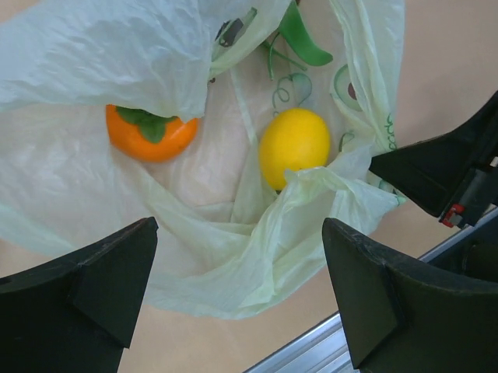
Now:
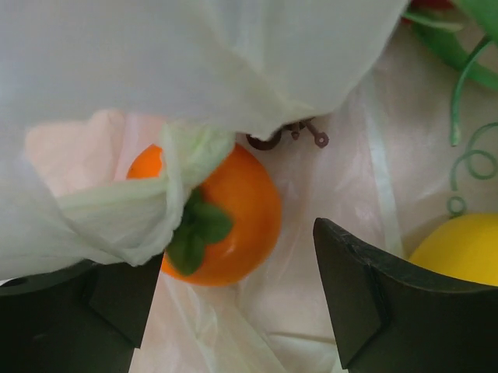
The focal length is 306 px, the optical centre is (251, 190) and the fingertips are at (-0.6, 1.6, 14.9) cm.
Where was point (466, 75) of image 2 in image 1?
[271, 51]
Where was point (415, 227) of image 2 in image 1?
[260, 127]
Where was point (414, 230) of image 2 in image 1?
[260, 128]
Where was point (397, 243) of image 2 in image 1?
[253, 136]
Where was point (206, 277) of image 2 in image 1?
[160, 150]
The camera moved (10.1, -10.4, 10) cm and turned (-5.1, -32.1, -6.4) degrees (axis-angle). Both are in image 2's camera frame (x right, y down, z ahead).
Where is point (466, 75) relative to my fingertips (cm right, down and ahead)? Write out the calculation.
Match in image 1: (271, 51)
Lens distortion: small
Without the rotation = (271, 51) rotated by (5.1, 32.1, 6.4) degrees = (504, -10)
Disparity in y = -10 − 75 = -85 px
Pixels from centre = -10 − 190 = -200 px
Depth = (focal length × move down − pixels from centre × move ahead) ÷ disparity = (306 × (-10.4) − (-200) × 10) ÷ (-85) = (-3182.4 − (-2000)) ÷ (-85) = -1182.4 ÷ (-85) = 13.9 cm
Right of the camera ≈ 9.9 cm
Down from the camera ≈ -5.3 cm
From the fingertips = (right, down, depth) − fingertips = (9.9, -5.3, 13.9) − (-0.6, 1.6, 14.9) = (10.5, -6.9, -1.0) cm
Between the fingers? no
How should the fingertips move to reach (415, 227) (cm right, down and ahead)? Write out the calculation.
Match in image 1: (260, 127)
Lens distortion: small
Without the rotation = (260, 127) rotated by (5.1, 32.1, 6.4) degrees = (470, 93)
Disparity in y = 93 − 227 = -134 px
Pixels from centre = 93 − 190 = -97 px
Depth = (focal length × move down − pixels from centre × move ahead) ÷ disparity = (306 × (-10.4) − (-97) × 10) ÷ (-134) = (-3182.4 − (-970)) ÷ (-134) = -2212.4 ÷ (-134) = 16.5 cm
Right of the camera = (x − centre x) × depth ÷ focal length = (415 − 251) × 16.5 ÷ 306 = 8.8 cm
Down from the camera = (y − centre y) × depth ÷ focal length = (227 − 190) × 16.5 ÷ 306 = 2.0 cm
From the fingertips = (right, down, depth) − fingertips = (8.8, 2.0, 16.5) − (-0.6, 1.6, 14.9) = (9.4, 0.4, 1.6) cm
Between the fingers? no
